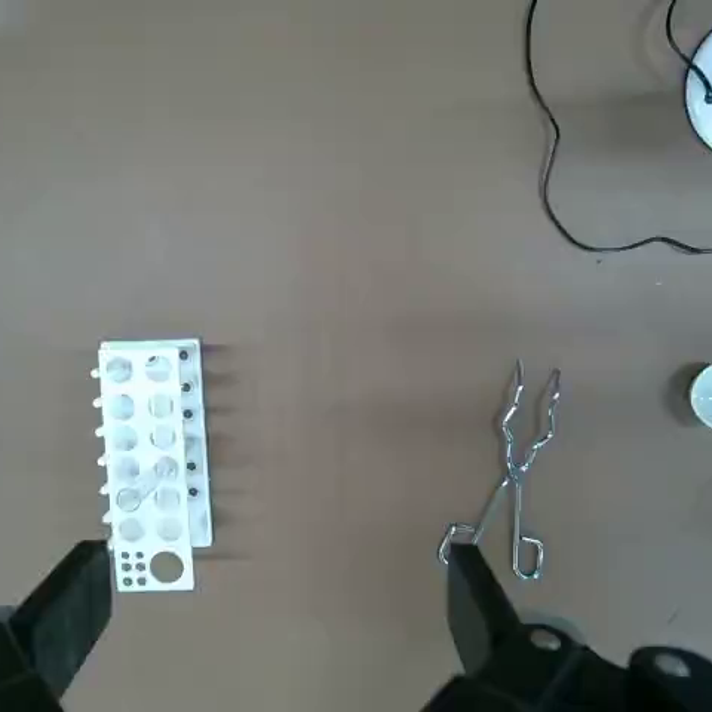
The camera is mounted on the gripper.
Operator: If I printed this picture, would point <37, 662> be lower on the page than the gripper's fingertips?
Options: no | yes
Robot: yes
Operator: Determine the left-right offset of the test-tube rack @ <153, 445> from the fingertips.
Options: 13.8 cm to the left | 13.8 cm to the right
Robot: 13.8 cm to the left
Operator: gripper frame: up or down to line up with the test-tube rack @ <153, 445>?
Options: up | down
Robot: down
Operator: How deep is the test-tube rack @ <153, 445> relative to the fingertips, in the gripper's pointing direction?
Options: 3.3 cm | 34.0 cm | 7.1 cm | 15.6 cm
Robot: 34.0 cm
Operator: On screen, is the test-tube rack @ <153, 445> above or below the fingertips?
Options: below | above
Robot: above
